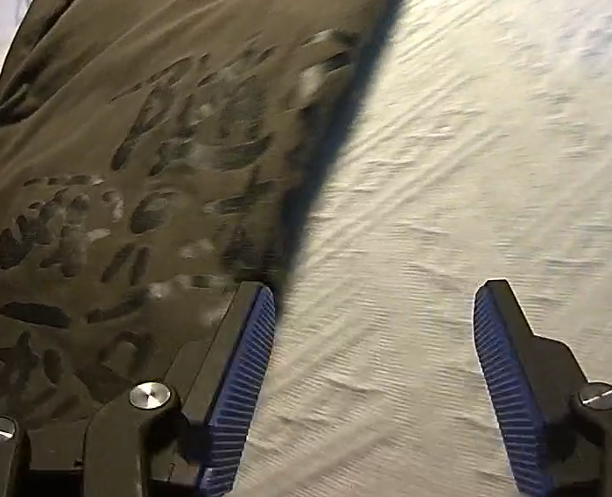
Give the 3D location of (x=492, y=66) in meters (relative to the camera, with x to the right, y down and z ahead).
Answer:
(0.076, -0.074, 0.205)

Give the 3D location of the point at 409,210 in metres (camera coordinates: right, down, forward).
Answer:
(0.035, -0.013, 0.184)

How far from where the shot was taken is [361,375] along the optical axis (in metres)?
0.161

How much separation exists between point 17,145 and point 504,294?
10.16 inches

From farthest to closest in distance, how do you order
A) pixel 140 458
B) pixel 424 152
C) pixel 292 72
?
pixel 292 72, pixel 424 152, pixel 140 458

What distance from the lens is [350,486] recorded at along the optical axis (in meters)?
0.144

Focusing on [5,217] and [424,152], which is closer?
[424,152]

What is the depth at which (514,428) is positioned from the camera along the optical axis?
0.280ft

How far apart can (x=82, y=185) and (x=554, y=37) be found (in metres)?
0.217

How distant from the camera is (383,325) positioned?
0.546 ft

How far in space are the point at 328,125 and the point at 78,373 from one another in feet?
0.449

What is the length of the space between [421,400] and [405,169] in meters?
0.086

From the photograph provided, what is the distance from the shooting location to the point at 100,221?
21.3cm

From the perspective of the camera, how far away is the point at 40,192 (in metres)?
0.232

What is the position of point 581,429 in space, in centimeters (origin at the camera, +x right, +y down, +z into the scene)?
(4.1, 3.0, 7.3)

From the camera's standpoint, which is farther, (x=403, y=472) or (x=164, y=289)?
(x=164, y=289)

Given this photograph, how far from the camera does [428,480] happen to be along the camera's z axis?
0.137 meters

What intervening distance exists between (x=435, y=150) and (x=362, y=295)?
0.204 ft

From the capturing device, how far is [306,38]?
0.227 meters

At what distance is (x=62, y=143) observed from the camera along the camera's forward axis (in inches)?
9.90

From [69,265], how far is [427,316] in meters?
0.137

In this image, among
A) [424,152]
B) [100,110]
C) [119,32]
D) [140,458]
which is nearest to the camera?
[140,458]

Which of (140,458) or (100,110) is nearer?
(140,458)
